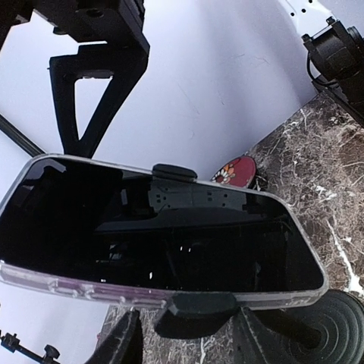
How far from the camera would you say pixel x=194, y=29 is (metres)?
~0.521 metres
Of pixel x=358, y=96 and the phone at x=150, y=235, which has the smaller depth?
the phone at x=150, y=235
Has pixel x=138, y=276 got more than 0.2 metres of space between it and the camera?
nope
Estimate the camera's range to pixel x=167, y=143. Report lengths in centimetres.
~70.5 centimetres
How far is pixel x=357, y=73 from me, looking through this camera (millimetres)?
~306 millimetres
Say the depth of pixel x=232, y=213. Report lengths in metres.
~0.131 metres
